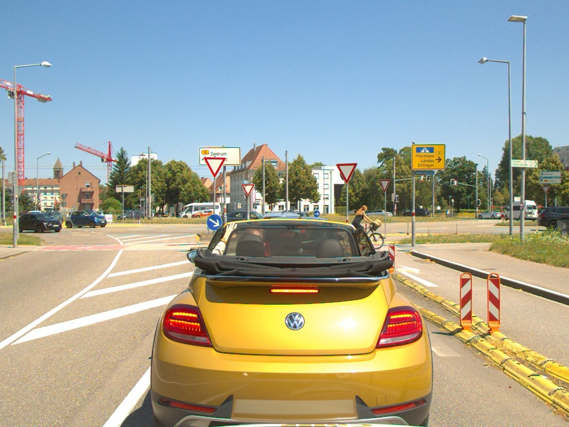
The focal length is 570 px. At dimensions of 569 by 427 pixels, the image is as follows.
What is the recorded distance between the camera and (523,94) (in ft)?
68.0

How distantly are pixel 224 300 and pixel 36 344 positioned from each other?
176 inches

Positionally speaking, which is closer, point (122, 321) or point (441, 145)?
point (122, 321)

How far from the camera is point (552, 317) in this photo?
860 cm

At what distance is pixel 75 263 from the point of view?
18.4m

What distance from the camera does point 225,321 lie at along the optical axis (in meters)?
3.31

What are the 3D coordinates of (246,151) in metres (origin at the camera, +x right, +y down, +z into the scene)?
(-1.70, -2.62, 25.59)

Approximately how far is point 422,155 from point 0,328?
20.7 meters

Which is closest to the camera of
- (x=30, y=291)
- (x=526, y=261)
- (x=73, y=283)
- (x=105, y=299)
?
(x=105, y=299)

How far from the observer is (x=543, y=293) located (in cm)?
1101

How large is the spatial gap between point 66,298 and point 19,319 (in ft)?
6.85

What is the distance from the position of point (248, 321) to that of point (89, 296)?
8257 millimetres

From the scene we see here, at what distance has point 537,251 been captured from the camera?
16839 mm

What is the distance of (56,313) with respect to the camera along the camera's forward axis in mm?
9069

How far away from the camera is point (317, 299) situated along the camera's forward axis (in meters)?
3.43

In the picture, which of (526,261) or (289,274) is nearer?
(289,274)

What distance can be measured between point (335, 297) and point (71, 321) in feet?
19.7

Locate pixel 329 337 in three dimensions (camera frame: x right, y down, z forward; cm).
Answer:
(25, 67, 322)

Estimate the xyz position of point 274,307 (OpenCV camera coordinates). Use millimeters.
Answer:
(-58, 524, 3351)

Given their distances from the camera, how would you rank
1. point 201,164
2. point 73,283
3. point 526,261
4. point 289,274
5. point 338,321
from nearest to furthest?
point 338,321 → point 289,274 → point 73,283 → point 526,261 → point 201,164

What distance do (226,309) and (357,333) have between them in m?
0.77

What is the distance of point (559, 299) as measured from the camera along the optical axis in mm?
10355
